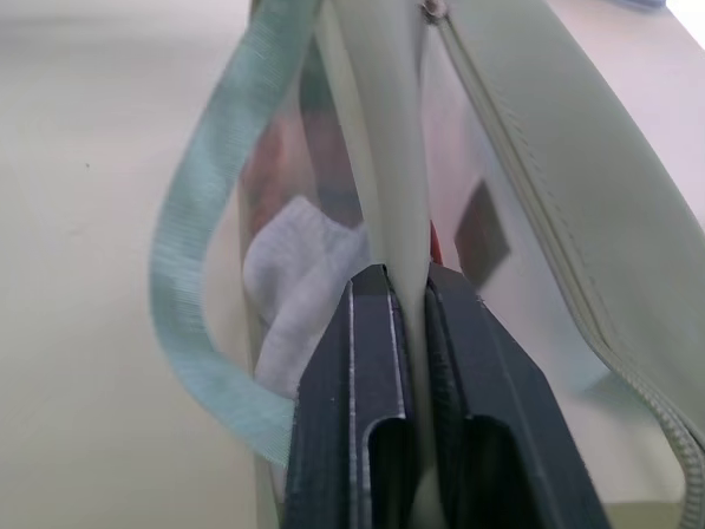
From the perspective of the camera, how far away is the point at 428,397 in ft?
0.230

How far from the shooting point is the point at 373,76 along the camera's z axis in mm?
91

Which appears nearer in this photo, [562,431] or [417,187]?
[562,431]

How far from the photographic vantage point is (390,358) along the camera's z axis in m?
0.064

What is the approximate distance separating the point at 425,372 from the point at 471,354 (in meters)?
0.010

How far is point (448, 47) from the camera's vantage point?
0.386 ft

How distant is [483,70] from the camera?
0.113 meters

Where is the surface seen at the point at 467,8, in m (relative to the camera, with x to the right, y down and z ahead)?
(0.029, -0.065, 0.117)

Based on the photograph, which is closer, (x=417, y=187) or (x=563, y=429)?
(x=563, y=429)

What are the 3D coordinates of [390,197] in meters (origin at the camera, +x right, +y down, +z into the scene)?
(0.007, -0.012, 0.086)

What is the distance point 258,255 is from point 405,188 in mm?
94

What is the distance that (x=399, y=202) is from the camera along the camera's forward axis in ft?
0.277

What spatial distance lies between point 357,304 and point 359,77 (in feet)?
0.156

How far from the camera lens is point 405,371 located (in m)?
0.064

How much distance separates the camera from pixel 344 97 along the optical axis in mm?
100

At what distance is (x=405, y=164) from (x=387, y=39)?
0.026 metres

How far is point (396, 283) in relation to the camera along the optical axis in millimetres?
78

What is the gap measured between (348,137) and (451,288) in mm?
42

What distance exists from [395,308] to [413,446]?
0.068ft

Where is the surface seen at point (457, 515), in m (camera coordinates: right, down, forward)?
(0.014, 0.033, 0.062)
